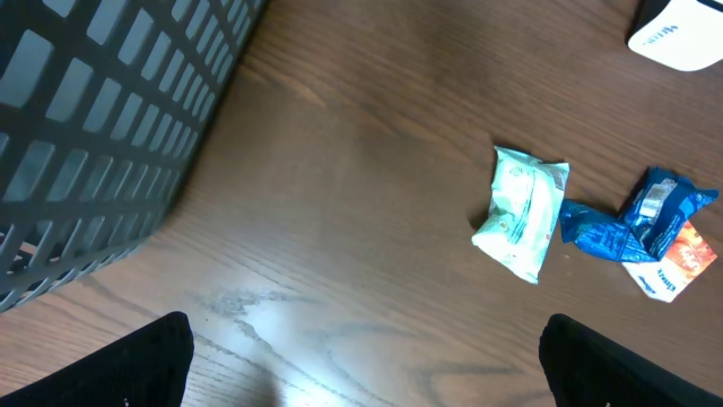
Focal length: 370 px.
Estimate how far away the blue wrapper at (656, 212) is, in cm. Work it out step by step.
Real size ≈ 7.8 cm
Opposite edges: (635, 237), (687, 178)
Size in the image = √((687 - 635)² + (237 - 178)²) = 79 px
Distance = focal length × real size / size in the image = 370 × 7.8 / 79 = 36.5 cm
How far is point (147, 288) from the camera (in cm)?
34.7
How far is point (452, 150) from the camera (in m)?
0.377
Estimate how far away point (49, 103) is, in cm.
14.6
